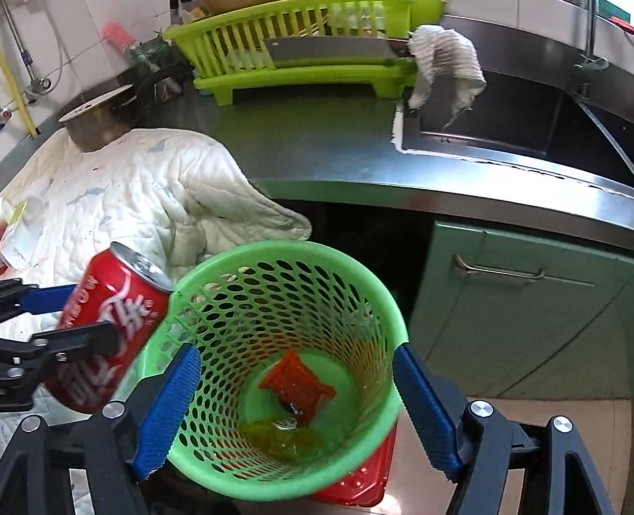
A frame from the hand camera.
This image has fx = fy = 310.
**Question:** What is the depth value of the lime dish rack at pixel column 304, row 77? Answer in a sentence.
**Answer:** From the lens, the lime dish rack at pixel column 304, row 77 is about 43.4 cm away.

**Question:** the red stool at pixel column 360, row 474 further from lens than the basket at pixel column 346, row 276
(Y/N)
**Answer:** Y.

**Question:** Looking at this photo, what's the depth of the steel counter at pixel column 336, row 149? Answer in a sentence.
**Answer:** From the lens, the steel counter at pixel column 336, row 149 is about 36.2 cm away.

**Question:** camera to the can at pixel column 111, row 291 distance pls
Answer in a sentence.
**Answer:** Measured from the camera, the can at pixel column 111, row 291 is 14.6 cm away.

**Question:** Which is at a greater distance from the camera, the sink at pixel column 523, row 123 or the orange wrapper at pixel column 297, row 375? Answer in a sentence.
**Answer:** As for the sink at pixel column 523, row 123 and the orange wrapper at pixel column 297, row 375, the farther away is the sink.

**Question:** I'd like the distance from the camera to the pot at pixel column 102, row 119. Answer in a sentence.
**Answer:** Measured from the camera, the pot at pixel column 102, row 119 is 47.3 cm away.

